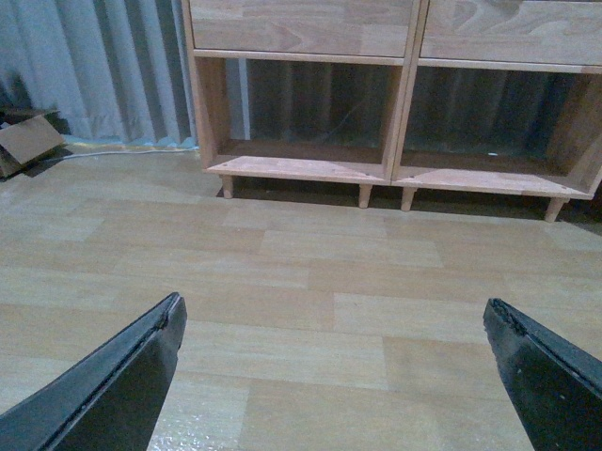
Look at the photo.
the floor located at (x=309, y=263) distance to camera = 97 cm.
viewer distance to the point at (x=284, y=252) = 101 cm.
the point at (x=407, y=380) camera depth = 69 cm.
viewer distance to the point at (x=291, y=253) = 101 cm.
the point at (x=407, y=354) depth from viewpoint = 74 cm.
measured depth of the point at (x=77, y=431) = 6 cm.
